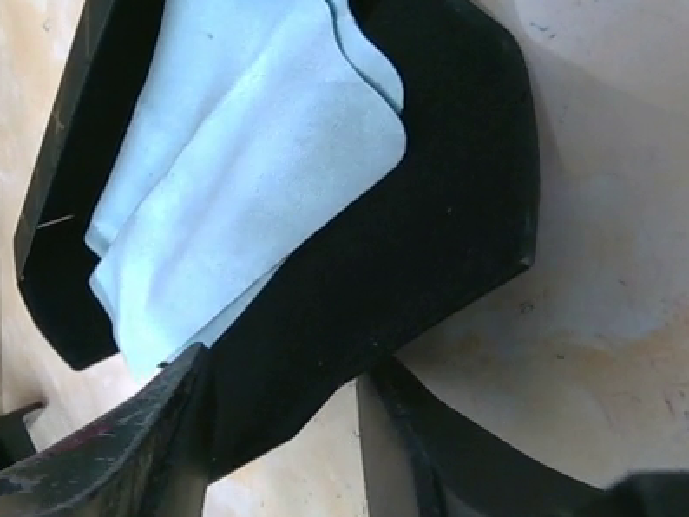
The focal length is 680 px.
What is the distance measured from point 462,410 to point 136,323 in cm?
10.3

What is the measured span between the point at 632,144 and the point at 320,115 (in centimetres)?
5.5

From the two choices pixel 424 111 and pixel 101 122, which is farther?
pixel 101 122

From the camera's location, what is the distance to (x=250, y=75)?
0.464ft

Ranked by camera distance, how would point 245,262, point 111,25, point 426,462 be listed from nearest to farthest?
1. point 426,462
2. point 111,25
3. point 245,262

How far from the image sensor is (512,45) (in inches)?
4.28

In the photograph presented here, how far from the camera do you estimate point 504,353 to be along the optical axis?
5.09 inches

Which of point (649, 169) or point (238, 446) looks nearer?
point (649, 169)

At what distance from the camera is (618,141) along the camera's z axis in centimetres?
10.4

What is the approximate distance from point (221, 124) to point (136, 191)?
53 mm

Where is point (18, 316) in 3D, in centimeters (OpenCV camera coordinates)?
(-15.8, 2.8, 31.9)

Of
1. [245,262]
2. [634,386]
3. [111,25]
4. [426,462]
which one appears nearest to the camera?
[426,462]

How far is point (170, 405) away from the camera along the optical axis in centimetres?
10.3

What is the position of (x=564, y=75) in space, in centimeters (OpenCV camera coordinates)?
(3.4, -2.8, 10.6)

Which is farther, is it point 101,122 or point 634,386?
point 101,122

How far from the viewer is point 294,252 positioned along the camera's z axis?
0.155 metres

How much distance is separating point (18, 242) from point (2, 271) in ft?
0.422

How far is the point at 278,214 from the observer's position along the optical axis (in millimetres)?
148

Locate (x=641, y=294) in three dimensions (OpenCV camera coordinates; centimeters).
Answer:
(4.6, 0.6, 10.8)

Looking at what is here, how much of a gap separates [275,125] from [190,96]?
0.121 feet

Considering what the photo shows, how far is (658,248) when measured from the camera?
0.104 m

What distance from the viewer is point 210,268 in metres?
0.168

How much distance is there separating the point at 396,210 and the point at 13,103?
0.193m
